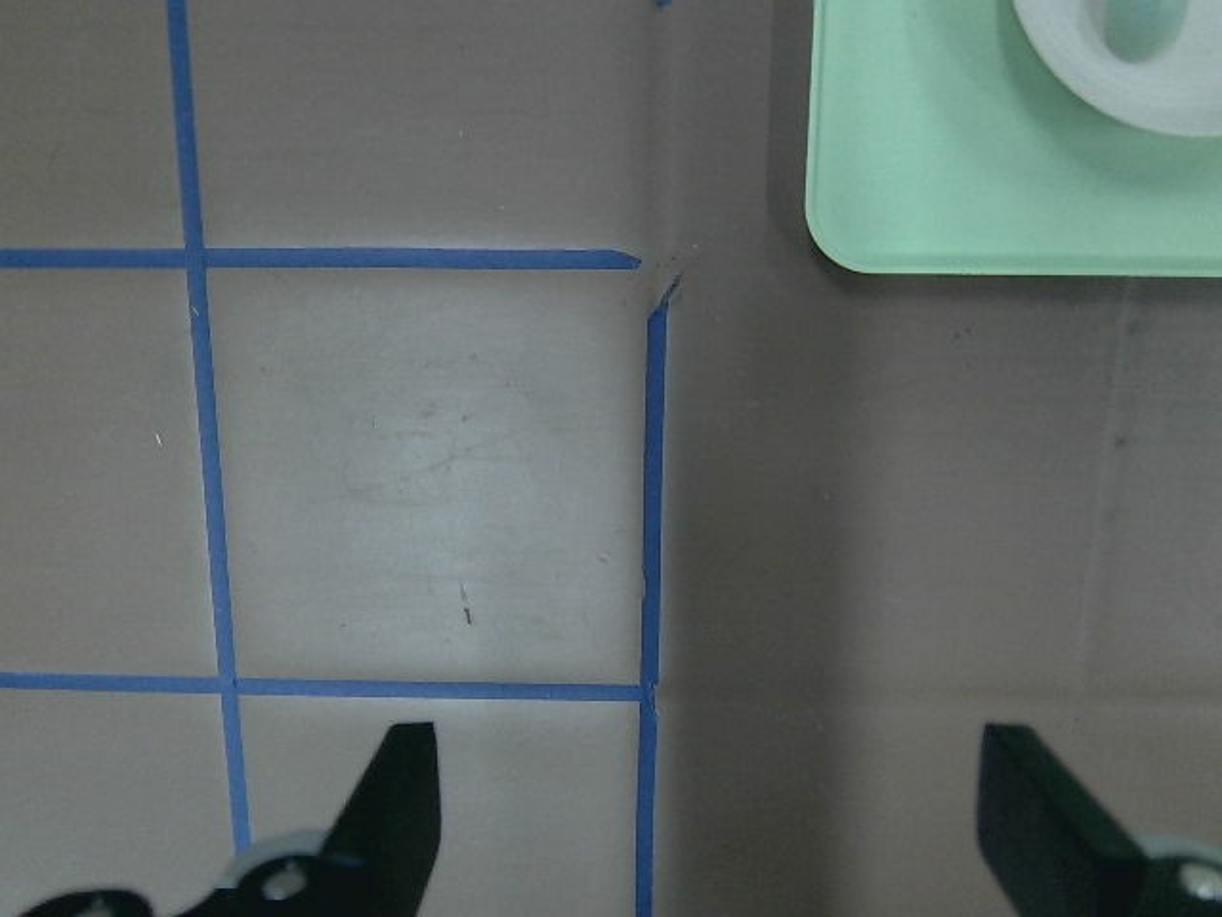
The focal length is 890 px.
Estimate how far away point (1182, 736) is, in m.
0.510
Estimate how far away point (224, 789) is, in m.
0.527
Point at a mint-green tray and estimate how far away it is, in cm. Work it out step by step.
Position in the image: (957, 161)
Edges: (810, 137), (1180, 137)
Size in the image = 1180 − 810 = 370 px
Physical size ≈ 18.7 cm
Depth = focal length × physical size / size in the image = 890 × 18.7 / 370 = 45.0 cm
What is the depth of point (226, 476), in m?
0.488
